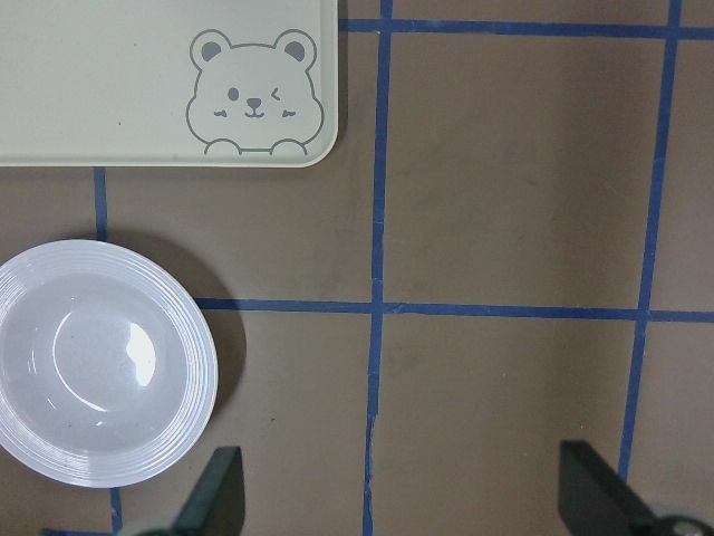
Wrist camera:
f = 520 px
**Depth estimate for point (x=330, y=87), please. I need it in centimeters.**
About 43.2 cm.

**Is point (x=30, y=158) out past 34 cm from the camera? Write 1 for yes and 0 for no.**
1

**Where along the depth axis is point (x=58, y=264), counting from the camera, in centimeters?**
About 43.5 cm.

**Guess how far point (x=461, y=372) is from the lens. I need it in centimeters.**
About 47.6 cm.

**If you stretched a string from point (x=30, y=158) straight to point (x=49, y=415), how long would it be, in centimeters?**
About 23.3 cm.

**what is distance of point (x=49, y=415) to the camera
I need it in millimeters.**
About 470 mm.

